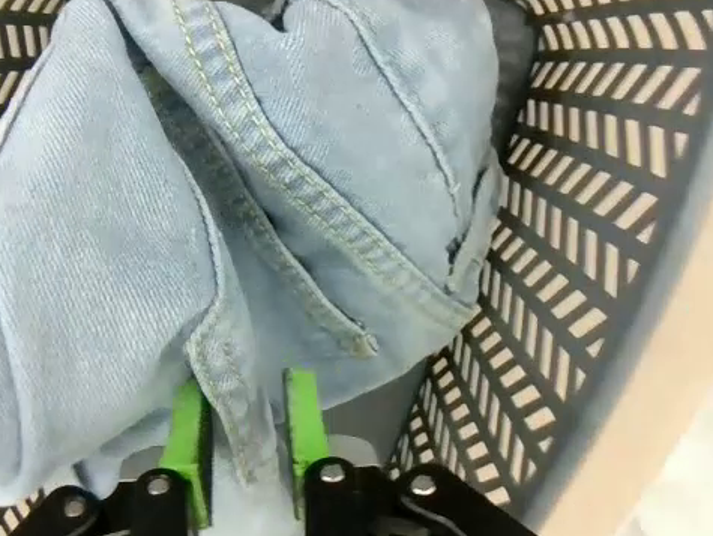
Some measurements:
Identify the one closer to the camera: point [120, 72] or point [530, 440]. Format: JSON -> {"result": "point [120, 72]"}
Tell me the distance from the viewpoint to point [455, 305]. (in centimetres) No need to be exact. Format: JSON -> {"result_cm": 21}
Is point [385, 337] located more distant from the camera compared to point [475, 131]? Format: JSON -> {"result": true}
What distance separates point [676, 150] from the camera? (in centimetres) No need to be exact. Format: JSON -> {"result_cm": 13}
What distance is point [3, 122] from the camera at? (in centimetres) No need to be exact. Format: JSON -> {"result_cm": 11}
